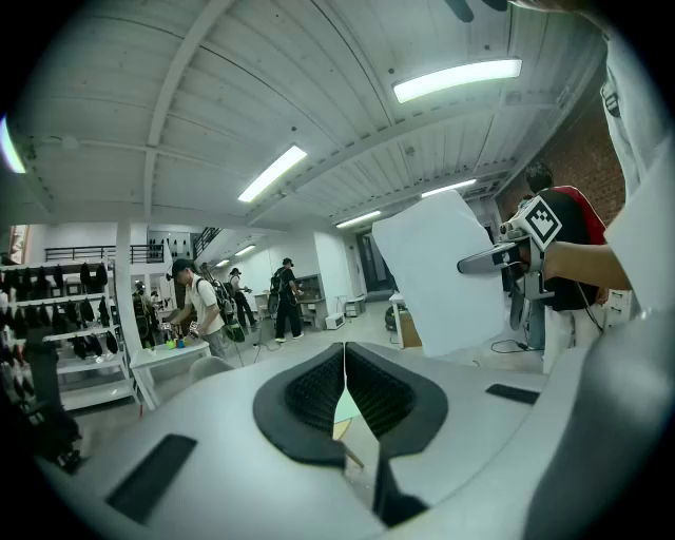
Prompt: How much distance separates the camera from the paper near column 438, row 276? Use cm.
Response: 26.7

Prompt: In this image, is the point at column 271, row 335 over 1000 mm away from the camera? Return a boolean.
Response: True

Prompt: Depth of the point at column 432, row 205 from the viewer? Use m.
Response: 0.284

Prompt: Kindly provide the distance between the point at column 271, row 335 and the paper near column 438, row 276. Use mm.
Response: 3951

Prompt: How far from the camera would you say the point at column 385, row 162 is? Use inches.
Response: 90.6

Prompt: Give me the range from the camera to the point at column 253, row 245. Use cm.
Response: 443.7

